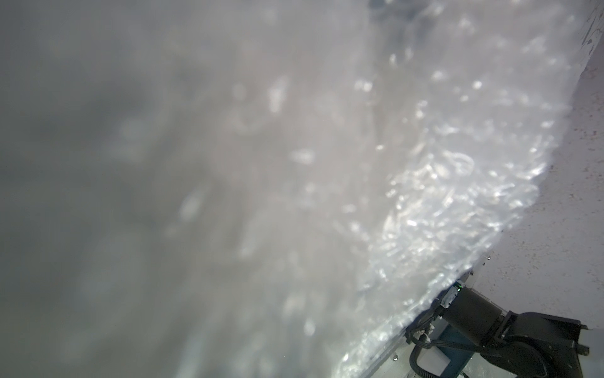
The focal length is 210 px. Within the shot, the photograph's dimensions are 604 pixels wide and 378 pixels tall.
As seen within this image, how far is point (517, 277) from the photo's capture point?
53.0 cm

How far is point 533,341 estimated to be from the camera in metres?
0.282

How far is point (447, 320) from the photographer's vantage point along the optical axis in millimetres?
338

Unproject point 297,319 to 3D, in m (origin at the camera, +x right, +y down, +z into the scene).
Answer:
(0.002, 0.045, 0.077)

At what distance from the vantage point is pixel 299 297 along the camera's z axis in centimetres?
7.1

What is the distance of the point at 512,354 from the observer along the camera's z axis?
0.287 m

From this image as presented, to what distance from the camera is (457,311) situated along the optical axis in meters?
0.334

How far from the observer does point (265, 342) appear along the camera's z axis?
6.7cm

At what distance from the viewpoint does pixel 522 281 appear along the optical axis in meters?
0.526

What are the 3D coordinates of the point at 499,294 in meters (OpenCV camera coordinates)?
(0.565, 0.275, 0.573)

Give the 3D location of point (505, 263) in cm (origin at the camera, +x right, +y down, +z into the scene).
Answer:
(54.7, 18.4, 54.1)

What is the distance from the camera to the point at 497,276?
563 mm
